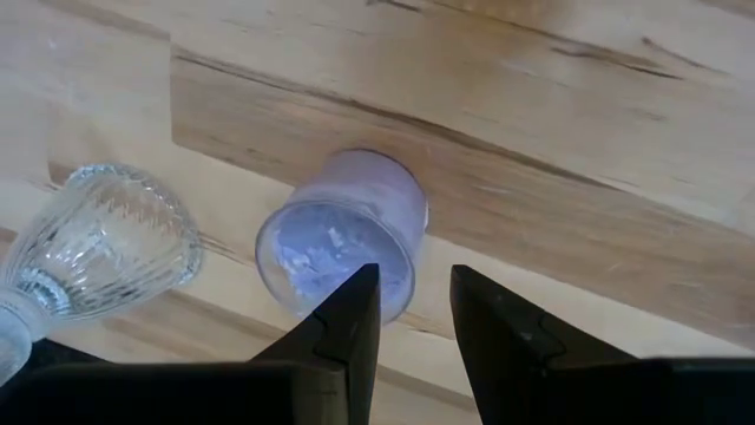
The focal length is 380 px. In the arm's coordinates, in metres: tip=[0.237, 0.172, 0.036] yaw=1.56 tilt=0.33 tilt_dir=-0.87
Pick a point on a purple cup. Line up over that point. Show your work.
Purple cup: at (342, 234)
Going straight down, the gripper lands at: (442, 197)
Error right in the picture ≈ -0.029 m
Error up in the picture ≈ 0.000 m
Picture right, in the arm's axes = (cos(yaw), sin(yaw)) = (cos(1.56), sin(1.56)) = (0.011, 1.000)
Picture up, in the arm's axes = (-sin(yaw), cos(yaw)) = (-1.000, 0.011)
Move = error right × picture right + error up × picture up = -0.029 × (0.011, 1.000) + 0.000 × (-1.000, 0.011) = (0.000, -0.029) m
Goal = tip + move = (0.237, 0.172) + (0.000, -0.029) = (0.237, 0.143) m
Distance to move = √(0.000² + (-0.029)²) = 0.029 m
Already lined up (within 0.02 m)? 0.029 ≥ 0.02, so no
